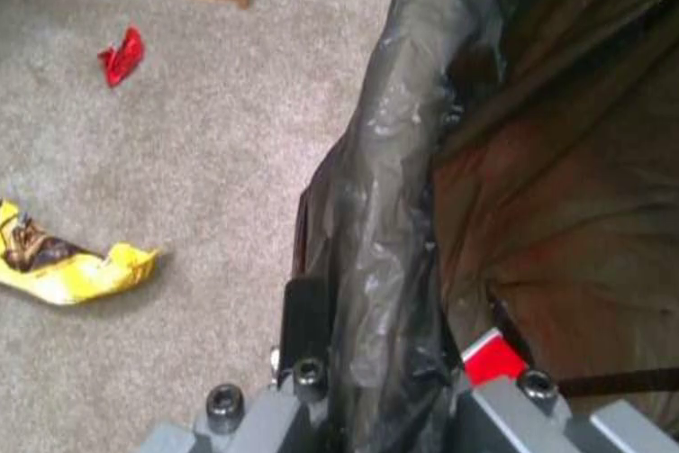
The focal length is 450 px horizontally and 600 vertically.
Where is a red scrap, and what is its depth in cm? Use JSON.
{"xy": [120, 56], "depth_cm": 59.2}
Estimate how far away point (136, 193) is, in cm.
49.4
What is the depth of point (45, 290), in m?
0.390
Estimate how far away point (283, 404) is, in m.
0.095
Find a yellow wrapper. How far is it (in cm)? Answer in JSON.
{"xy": [44, 253], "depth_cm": 39.4}
